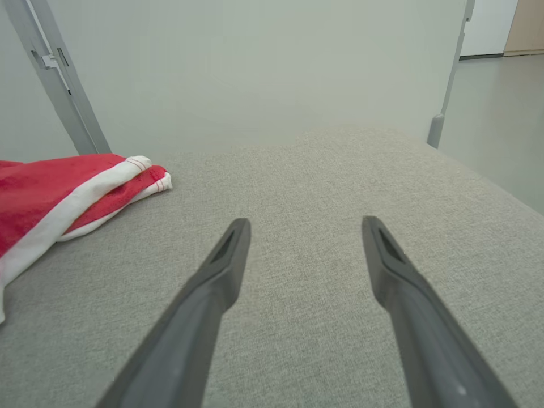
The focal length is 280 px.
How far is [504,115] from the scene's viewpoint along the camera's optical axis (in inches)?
77.46

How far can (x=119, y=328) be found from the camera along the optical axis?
198 millimetres

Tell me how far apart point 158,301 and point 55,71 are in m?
0.66

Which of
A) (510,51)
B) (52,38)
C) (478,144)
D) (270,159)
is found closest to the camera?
(270,159)

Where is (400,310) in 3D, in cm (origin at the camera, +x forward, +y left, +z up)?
(6.9, -3.3, -2.8)

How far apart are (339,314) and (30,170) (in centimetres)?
29.7

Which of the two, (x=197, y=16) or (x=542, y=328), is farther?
(x=197, y=16)

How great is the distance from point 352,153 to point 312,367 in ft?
0.95

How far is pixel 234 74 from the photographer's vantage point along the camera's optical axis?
26.84 inches

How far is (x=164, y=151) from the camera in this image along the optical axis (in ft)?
2.47

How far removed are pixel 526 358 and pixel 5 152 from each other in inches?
38.23

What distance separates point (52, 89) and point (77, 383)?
684mm

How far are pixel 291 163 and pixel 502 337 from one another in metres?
0.28

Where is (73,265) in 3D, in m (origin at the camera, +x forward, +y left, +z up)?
(0.246, 0.167, -0.052)

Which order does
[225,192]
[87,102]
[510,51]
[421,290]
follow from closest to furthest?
[421,290] < [225,192] < [87,102] < [510,51]

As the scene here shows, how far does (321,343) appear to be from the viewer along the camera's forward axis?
0.593ft

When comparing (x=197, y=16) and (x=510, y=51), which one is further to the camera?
(x=510, y=51)

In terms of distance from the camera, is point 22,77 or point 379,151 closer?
point 379,151

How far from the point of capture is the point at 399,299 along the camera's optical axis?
7.1 centimetres

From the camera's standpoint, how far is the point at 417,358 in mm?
59

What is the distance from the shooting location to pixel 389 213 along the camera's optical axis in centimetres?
27.4

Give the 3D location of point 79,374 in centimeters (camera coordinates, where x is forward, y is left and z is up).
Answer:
(17.7, 11.9, -10.5)

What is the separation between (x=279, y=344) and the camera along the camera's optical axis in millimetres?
182
